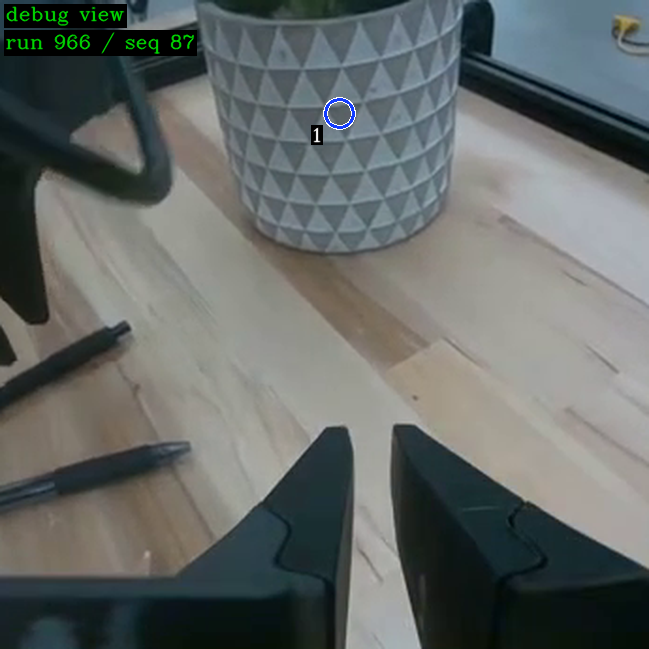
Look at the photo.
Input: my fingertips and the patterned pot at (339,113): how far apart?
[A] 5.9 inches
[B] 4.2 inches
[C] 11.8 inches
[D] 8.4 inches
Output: [D] 8.4 inches
